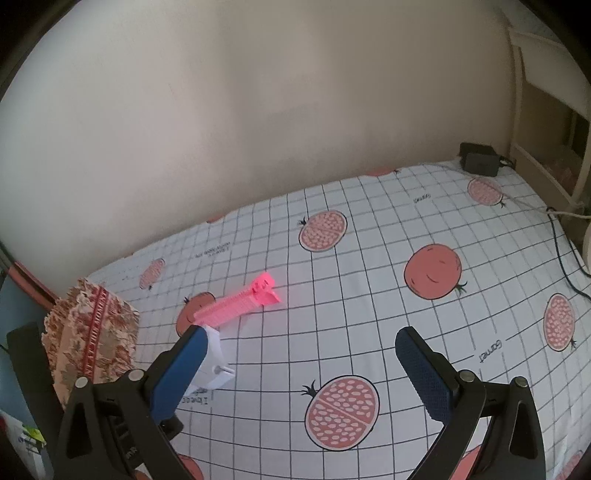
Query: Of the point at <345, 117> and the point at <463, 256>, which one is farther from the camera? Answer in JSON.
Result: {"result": "point at <345, 117>"}
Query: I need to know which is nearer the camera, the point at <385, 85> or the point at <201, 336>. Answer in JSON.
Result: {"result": "point at <201, 336>"}
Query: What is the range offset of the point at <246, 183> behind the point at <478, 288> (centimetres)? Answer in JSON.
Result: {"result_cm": 21.4}
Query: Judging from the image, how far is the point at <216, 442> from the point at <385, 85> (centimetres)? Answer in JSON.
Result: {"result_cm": 49.1}
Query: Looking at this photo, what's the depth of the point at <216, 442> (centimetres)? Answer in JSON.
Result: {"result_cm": 15.3}
